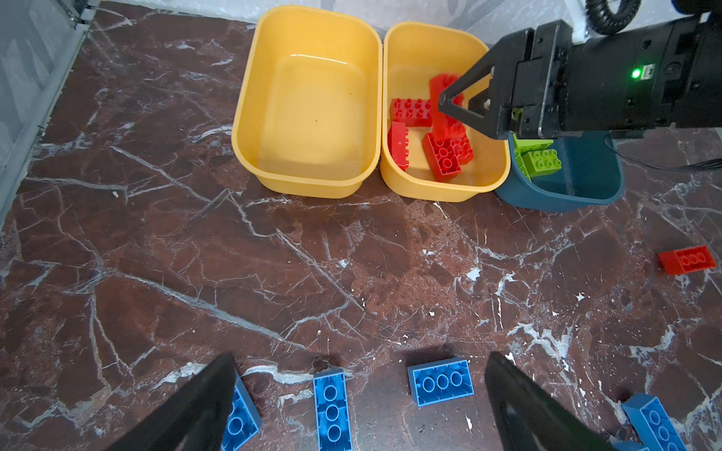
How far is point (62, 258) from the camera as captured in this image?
0.273m

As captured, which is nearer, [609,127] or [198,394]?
[198,394]

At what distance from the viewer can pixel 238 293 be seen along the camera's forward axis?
11.35 inches

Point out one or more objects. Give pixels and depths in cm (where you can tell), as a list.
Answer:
- marble table (156, 233): 29.4 cm
- teal tub (566, 196)

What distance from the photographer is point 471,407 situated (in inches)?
11.36

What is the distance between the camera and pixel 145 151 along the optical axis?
1.051 feet

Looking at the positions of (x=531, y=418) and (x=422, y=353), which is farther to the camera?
(x=422, y=353)

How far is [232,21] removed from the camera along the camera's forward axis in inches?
15.84

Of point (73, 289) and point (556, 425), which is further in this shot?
point (73, 289)

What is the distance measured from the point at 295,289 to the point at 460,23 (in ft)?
1.600

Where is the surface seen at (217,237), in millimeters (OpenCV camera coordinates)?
(-169, 15, 303)

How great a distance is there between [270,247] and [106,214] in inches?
7.39

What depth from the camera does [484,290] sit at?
1.089 ft

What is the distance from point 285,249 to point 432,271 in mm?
189

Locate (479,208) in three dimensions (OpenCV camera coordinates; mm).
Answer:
(174, -22, 368)

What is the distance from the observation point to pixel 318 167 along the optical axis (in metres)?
0.343

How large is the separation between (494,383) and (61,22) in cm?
68.3

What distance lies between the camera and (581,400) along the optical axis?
12.14 inches
